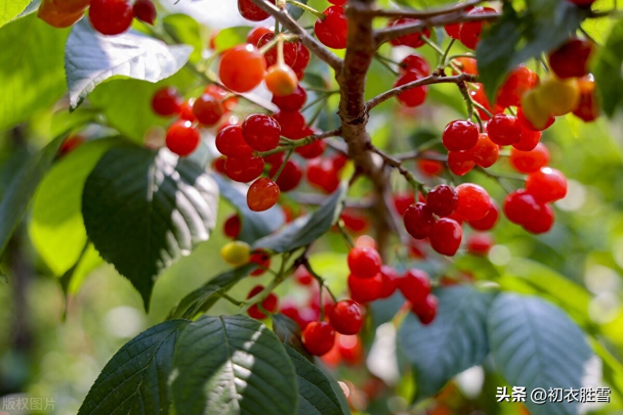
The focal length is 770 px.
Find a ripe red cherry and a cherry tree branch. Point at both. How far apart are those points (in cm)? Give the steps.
Ripe red cherry: at (242, 68), depth ≈ 30.8 cm
Cherry tree branch: at (419, 84), depth ≈ 32.7 cm
Difference in the image plane ≈ 7.4 cm
Depth difference = 32.7 - 30.8 = 1.9 cm
Total distance = √(difference in the image plane² + depth difference²) = √(7.4² + 1.9²) = 7.6 cm
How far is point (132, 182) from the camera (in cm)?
42.8
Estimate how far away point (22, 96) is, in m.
0.455
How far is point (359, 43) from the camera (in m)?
0.296
